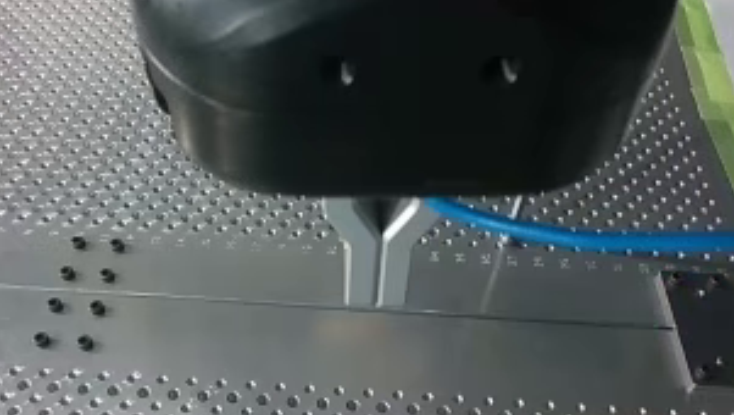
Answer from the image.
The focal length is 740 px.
- For this image, is the camera closer to point 320,240 or not, when compared with point 276,408? Write 1 for yes and 0 for no.
- 0
- distance camera point 208,301
Tell me briefly.
- Around 535 mm.
- Depth reading at point 47,321? Tell me briefly.
- 513 mm, roughly.
- I want to know how far point 213,347 is from the camera. Tell me briefly.
- The depth is 508 mm.
- Is the camera closer to point 3,115 than to point 147,362? Write 1 for yes and 0 for no.
- 0
- If you stretched a string from point 276,408 straight to point 213,347, how long would it be? Tell me briefly.
- 66 mm
